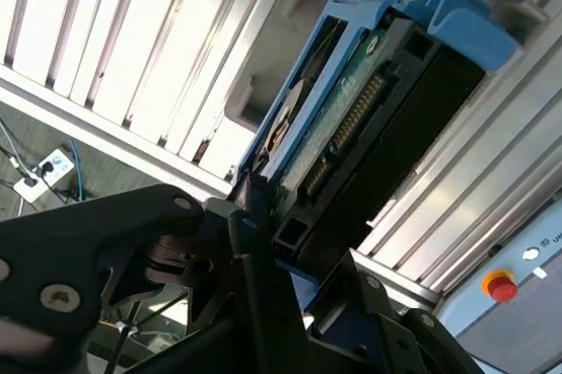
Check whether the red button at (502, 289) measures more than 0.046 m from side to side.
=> no
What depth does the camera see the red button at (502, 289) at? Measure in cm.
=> It's roughly 45.8 cm from the lens.
